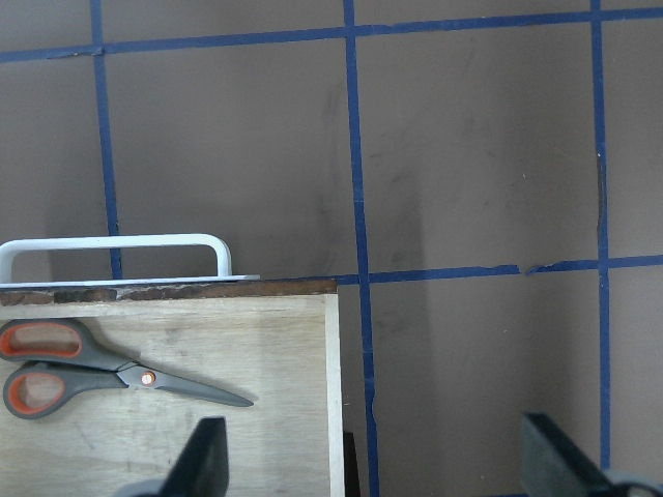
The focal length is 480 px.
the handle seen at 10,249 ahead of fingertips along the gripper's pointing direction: 7.1 in.
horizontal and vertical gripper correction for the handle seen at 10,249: Left 9.4 in; up 1.7 in.
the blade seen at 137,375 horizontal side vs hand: Left.
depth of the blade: 14.2 in.
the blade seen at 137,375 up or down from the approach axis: Down.
